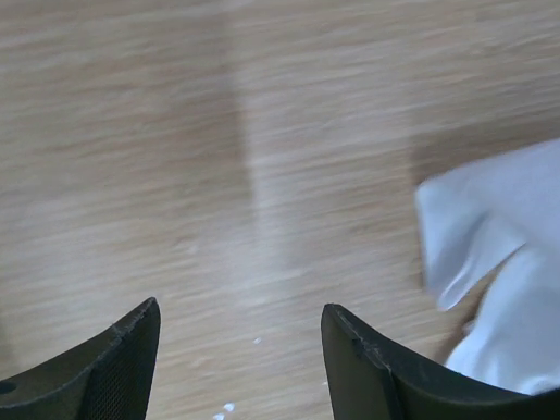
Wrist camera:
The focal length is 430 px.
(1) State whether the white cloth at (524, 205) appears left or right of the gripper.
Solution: right
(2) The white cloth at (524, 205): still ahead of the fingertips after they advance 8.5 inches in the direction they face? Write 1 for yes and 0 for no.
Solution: 0
